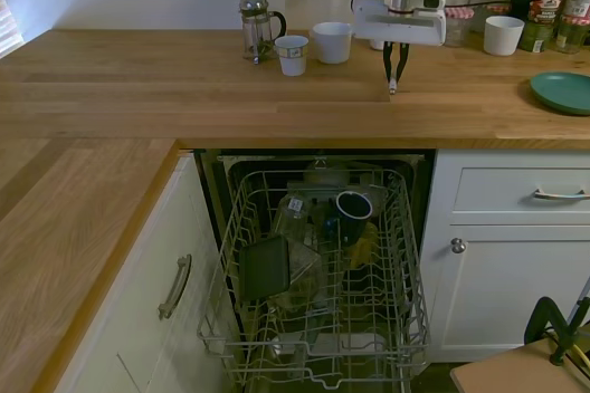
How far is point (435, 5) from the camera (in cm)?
87.8
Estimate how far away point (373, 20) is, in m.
0.932
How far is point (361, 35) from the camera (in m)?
0.956
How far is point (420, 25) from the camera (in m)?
0.921
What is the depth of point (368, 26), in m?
0.941
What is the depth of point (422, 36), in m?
0.934
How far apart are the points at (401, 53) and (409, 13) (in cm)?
9.0
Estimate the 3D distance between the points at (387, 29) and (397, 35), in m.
0.024
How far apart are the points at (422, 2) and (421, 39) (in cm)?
8.1
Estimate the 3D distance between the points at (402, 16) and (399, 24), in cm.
1.7
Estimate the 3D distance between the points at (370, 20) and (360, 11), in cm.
2.8
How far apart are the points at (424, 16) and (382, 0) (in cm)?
9.0
